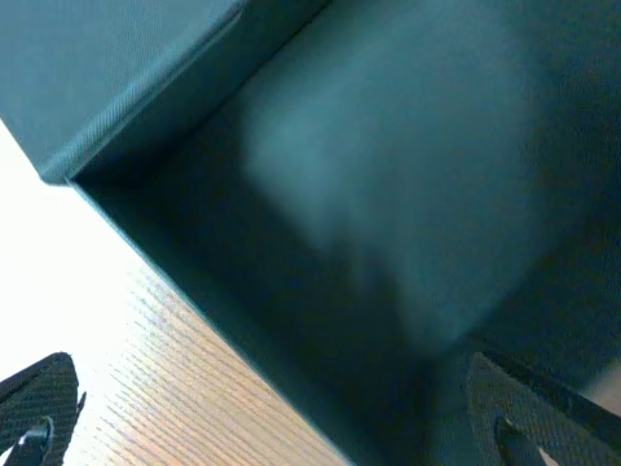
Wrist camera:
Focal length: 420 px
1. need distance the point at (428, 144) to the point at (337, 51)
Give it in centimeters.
6.9 centimeters.
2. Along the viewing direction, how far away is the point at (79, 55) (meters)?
0.123 meters.
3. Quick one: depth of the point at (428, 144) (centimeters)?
23.2 centimeters.
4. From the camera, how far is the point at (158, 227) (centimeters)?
20.2 centimeters.
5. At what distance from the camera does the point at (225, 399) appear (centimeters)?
22.3 centimeters.
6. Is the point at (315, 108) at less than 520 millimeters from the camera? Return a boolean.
True
